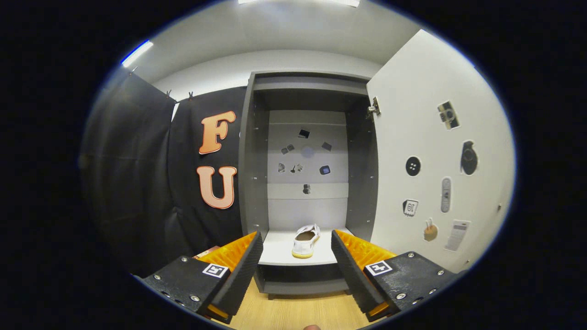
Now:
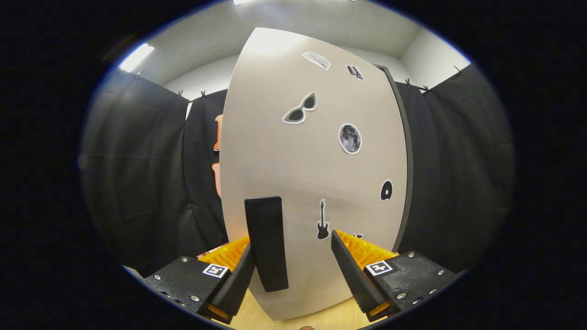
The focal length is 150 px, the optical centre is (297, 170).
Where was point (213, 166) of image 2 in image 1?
[199, 169]
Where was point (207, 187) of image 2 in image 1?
[191, 191]
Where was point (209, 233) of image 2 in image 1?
[195, 237]
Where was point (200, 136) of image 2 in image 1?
[185, 138]
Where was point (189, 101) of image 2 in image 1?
[176, 102]
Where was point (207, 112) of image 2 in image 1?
[193, 114]
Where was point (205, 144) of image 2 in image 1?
[190, 146]
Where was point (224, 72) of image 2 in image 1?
[213, 74]
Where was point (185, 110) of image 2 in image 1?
[172, 111]
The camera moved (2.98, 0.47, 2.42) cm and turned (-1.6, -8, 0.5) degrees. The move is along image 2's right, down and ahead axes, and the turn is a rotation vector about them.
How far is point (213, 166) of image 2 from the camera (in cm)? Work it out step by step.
Same point in image 1: (199, 169)
Lens distortion: too large to triangulate
Depth ≈ 88.4 cm
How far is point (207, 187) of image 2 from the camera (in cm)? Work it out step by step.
Same point in image 1: (191, 191)
Lens distortion: too large to triangulate
Depth ≈ 89.8 cm
